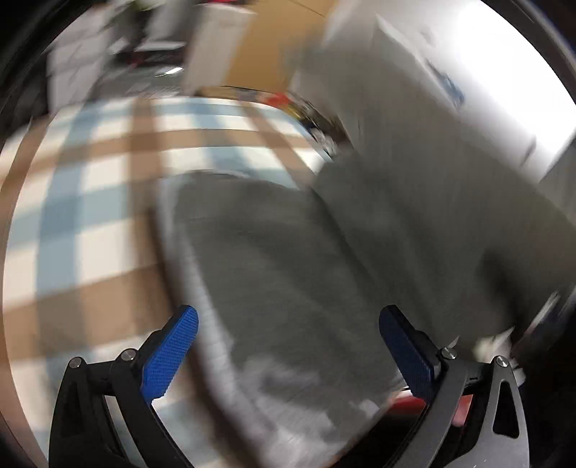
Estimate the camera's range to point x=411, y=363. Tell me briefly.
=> The camera sees point x=411, y=363 at a depth of 7.3 cm.
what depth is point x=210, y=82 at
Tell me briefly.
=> The camera is separated from point x=210, y=82 by 108.7 cm.
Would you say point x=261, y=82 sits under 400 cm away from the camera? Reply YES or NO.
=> YES.
